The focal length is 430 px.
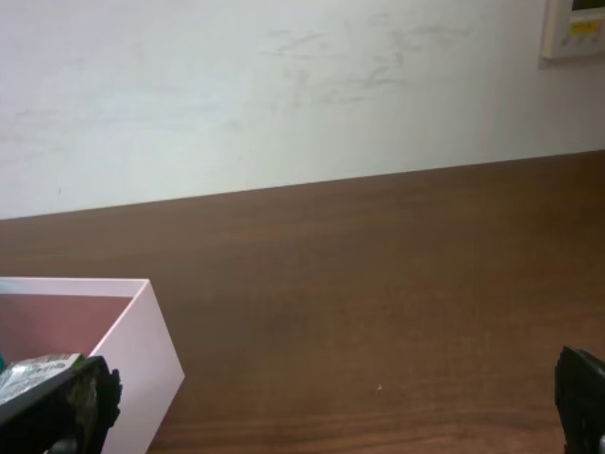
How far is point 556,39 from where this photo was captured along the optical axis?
527 mm

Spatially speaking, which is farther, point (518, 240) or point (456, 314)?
point (518, 240)

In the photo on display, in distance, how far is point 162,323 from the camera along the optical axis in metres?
0.30

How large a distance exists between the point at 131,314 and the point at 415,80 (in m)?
0.46

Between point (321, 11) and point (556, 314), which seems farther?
point (321, 11)

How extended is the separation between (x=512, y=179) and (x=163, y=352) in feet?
1.59

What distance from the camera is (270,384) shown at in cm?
31.6

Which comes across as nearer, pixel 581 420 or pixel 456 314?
pixel 581 420

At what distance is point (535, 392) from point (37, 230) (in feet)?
2.02

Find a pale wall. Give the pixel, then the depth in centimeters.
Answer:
(294,80), 56.2 centimeters

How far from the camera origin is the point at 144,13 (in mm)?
522

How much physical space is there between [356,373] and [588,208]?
13.94 inches

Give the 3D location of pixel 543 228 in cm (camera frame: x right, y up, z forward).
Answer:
(26.0, -0.1, 45.2)

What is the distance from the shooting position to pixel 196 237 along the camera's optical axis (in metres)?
0.52

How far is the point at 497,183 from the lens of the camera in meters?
0.56

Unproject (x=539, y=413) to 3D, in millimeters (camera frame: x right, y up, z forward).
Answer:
(151, -119, 267)

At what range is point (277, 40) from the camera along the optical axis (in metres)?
0.54

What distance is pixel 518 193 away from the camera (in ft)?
1.73

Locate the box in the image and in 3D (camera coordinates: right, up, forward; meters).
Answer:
(144, 358), at (-0.101, -0.084, 0.280)
